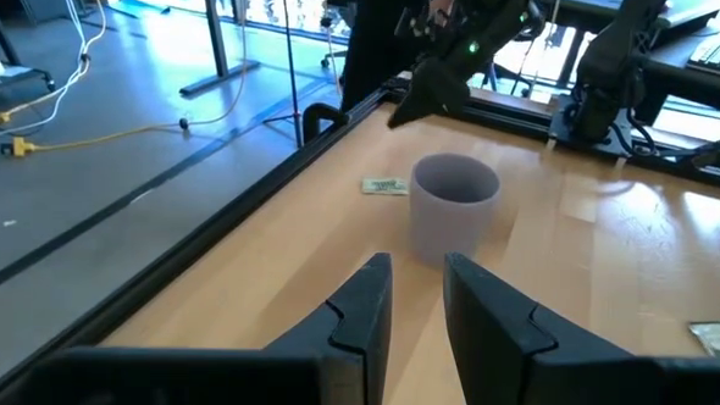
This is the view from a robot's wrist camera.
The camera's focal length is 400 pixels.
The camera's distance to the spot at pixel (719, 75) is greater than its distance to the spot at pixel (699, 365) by 743 mm.
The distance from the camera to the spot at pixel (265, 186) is 512 mm.
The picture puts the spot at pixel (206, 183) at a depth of 1983 mm.
